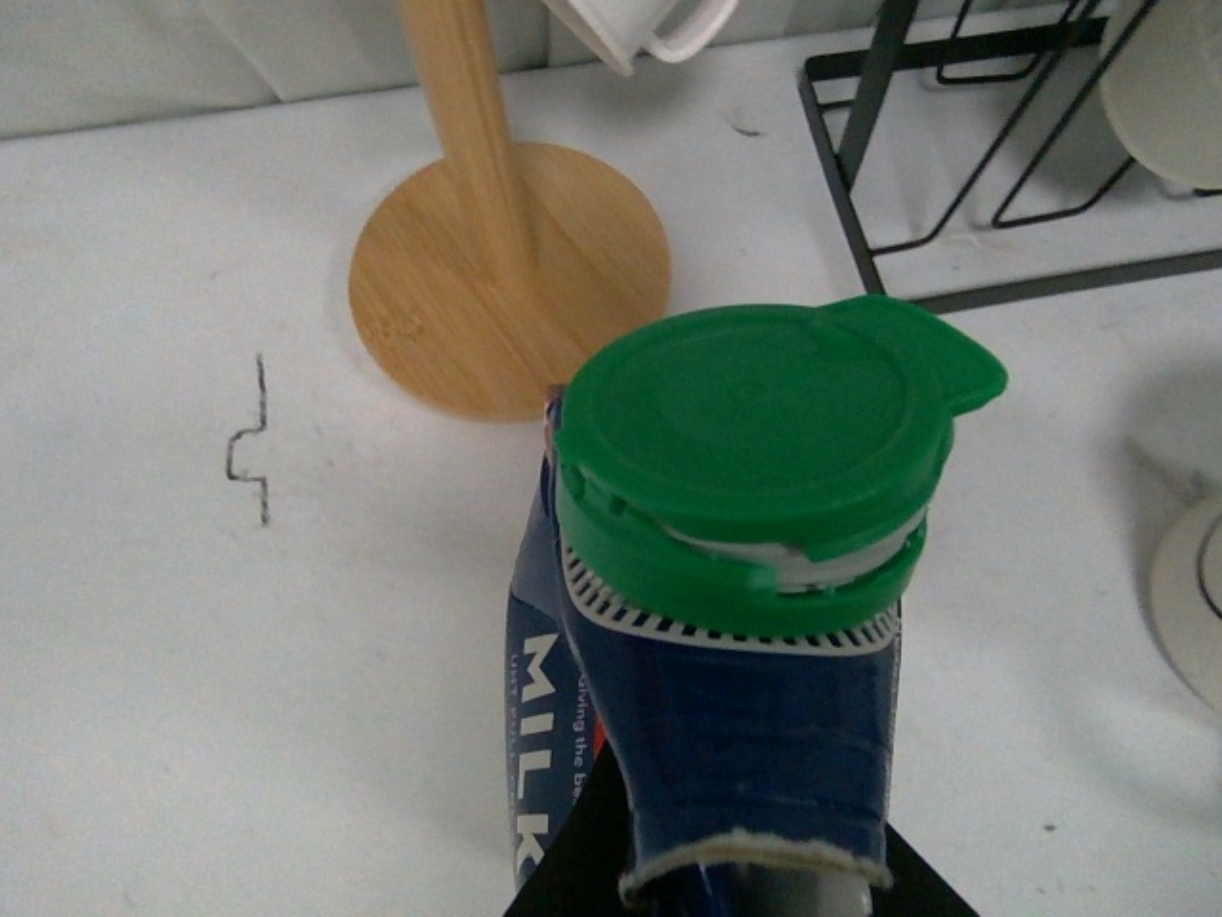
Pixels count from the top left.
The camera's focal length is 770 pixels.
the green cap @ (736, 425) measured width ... 3.4 centimetres.
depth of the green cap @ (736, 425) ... 6.7 centimetres.
